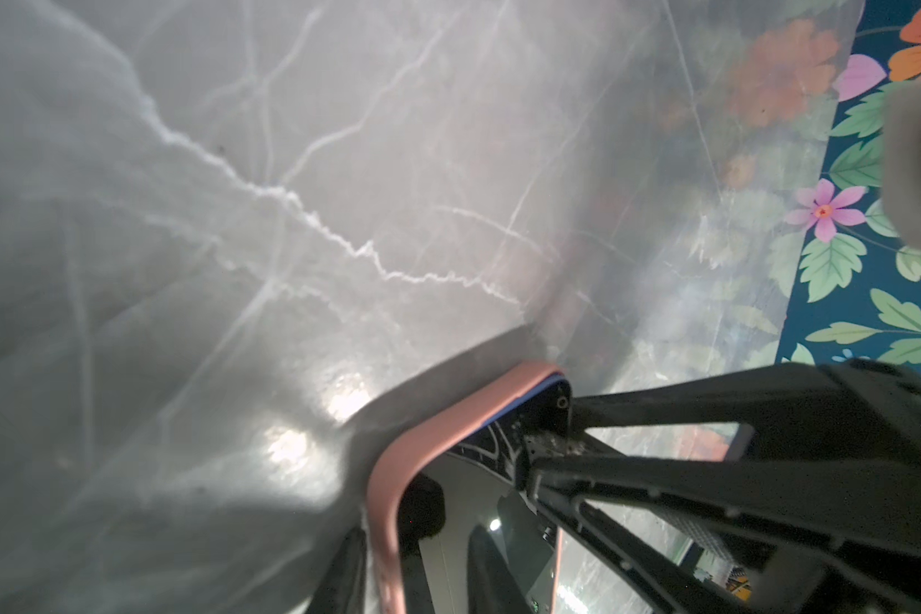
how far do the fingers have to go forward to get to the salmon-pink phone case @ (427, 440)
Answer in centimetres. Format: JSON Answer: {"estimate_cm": 1.0}
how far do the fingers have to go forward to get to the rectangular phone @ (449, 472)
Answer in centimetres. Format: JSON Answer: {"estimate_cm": 0.8}
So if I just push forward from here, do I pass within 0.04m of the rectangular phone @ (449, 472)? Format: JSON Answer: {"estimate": true}
